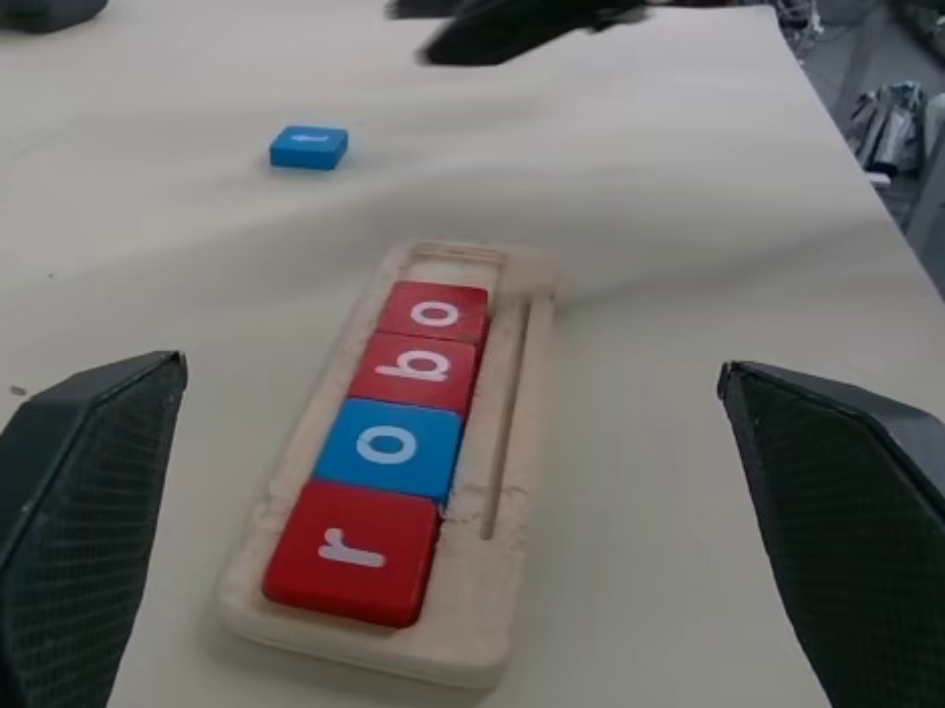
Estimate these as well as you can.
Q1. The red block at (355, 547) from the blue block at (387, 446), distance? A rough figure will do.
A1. 0.03 metres.

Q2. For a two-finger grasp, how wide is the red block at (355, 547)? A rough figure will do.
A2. 0.03 metres.

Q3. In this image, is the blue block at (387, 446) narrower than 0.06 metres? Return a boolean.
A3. True

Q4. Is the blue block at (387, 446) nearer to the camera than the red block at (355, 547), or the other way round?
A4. The red block.

